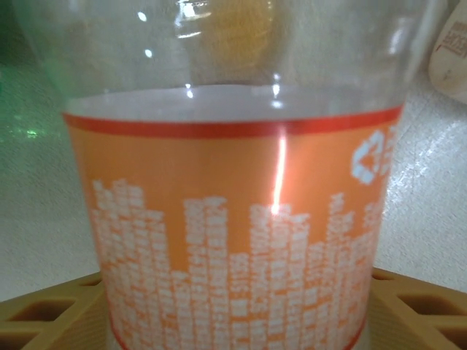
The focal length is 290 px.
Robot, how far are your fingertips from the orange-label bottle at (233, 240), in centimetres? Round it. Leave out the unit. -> 5
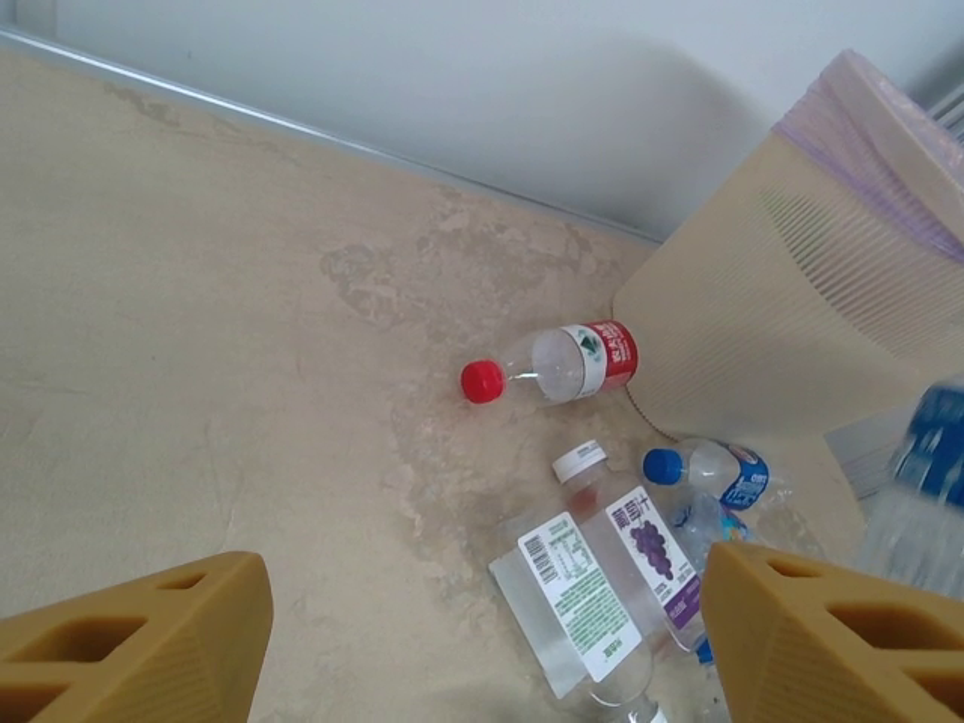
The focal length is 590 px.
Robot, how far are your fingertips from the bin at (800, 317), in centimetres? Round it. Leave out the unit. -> 44
